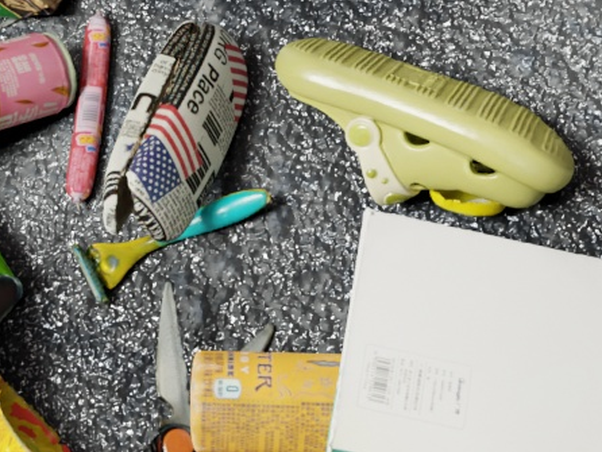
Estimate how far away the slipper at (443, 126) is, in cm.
75.6
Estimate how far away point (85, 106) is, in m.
0.85
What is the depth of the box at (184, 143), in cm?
78.5
